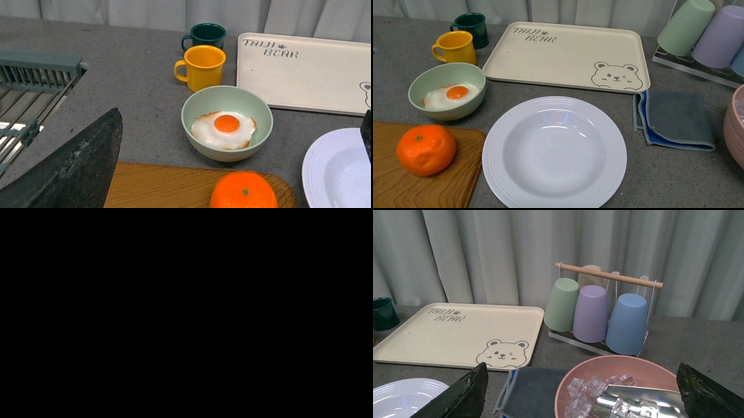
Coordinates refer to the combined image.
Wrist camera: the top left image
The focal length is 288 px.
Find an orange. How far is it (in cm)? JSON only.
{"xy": [244, 204], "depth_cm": 29.7}
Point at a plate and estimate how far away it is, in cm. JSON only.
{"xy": [343, 191], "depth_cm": 38.2}
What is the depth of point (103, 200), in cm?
8.8
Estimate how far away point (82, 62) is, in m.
0.623
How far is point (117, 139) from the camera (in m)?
0.095
